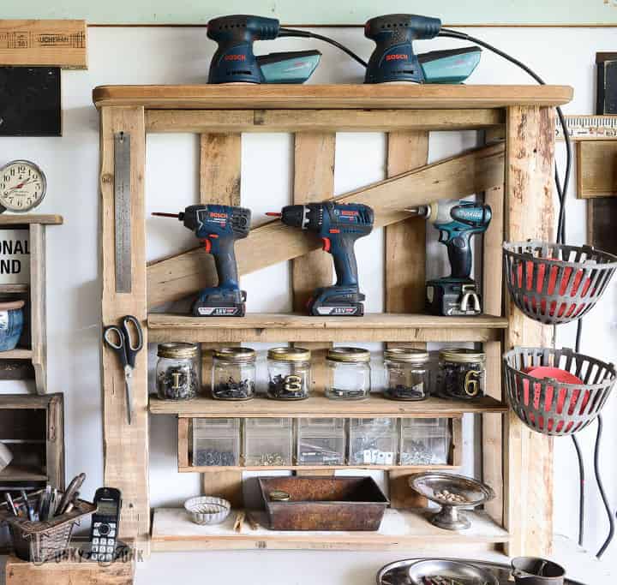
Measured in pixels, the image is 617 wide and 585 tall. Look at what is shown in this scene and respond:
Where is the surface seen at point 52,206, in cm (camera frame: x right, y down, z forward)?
(-80, -27, 199)

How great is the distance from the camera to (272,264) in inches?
78.6

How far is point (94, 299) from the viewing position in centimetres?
202

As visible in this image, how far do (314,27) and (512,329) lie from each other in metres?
1.11

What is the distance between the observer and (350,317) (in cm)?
186

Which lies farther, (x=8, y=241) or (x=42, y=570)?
(x=8, y=241)

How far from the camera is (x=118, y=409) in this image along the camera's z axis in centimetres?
182

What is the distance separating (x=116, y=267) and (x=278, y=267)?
1.66 feet

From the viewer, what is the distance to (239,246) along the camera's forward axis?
1984 millimetres

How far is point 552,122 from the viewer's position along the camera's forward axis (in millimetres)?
1821

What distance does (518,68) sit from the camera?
2.03 meters

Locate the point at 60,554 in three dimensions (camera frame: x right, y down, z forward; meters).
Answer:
(-0.65, 0.69, 1.67)

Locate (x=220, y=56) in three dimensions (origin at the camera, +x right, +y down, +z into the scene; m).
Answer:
(-0.25, -0.67, 1.80)

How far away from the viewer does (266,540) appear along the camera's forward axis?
183 cm

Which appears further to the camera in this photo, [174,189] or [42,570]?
[174,189]

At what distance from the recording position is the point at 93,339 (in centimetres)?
203

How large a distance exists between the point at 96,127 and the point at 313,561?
1.46m

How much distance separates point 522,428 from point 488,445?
23 cm

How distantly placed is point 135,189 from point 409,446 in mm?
1107

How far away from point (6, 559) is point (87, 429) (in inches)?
16.7

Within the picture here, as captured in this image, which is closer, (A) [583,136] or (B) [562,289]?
(B) [562,289]
